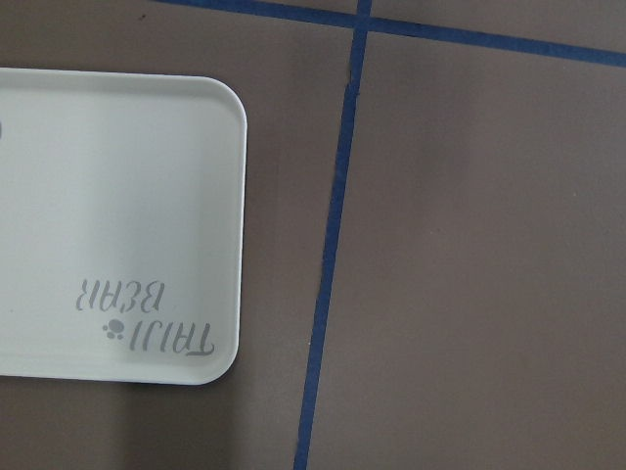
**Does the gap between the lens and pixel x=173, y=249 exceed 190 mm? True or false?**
True

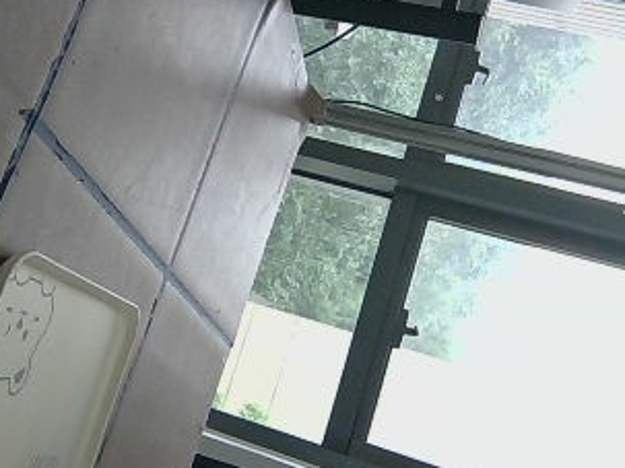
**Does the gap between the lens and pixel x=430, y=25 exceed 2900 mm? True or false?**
False

